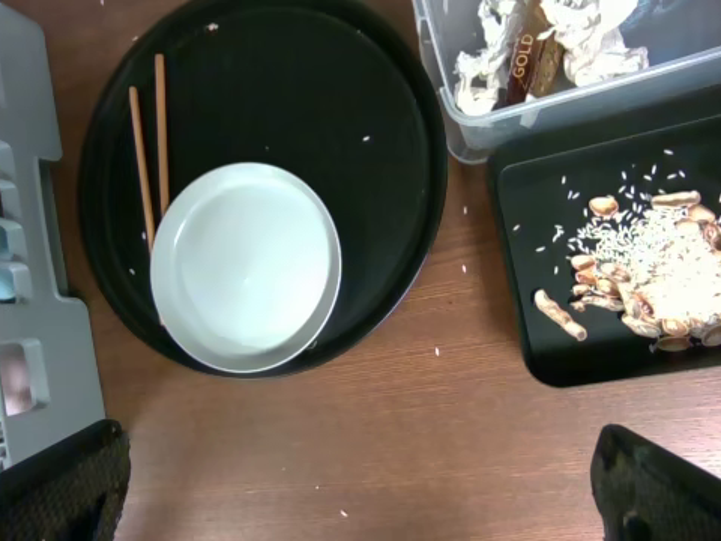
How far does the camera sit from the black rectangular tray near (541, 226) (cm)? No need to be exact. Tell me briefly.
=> About 40 cm.
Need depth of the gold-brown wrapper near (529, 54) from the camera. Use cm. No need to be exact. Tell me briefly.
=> Approximately 37 cm.
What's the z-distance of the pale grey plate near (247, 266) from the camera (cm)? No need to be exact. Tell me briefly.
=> I'd say 45 cm.
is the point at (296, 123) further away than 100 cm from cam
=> no
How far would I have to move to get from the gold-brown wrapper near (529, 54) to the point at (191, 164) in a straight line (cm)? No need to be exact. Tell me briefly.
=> approx 32 cm
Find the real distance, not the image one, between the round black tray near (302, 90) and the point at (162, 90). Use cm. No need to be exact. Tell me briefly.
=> About 15 cm.
